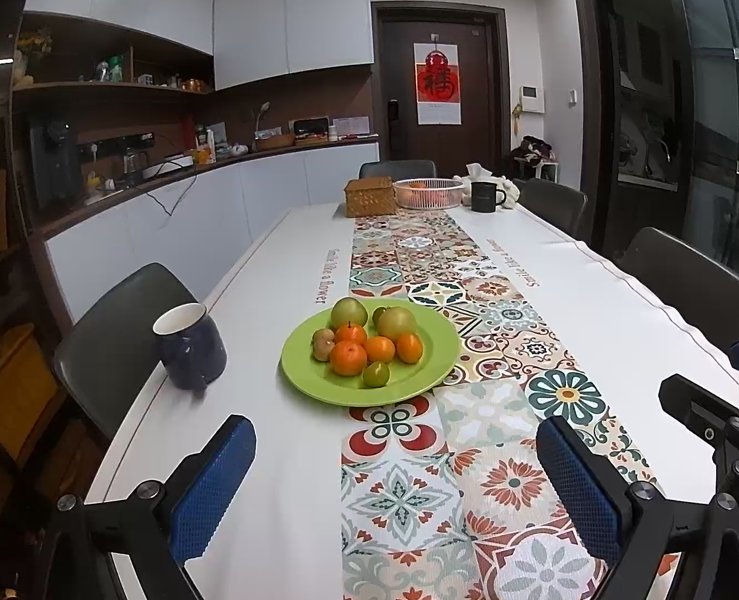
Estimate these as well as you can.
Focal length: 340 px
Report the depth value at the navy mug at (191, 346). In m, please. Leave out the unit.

0.368

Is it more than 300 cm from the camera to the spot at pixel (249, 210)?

no

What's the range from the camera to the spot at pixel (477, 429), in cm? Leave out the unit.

30.4

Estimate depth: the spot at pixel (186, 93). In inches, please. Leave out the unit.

63.1

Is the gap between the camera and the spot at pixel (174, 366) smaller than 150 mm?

no

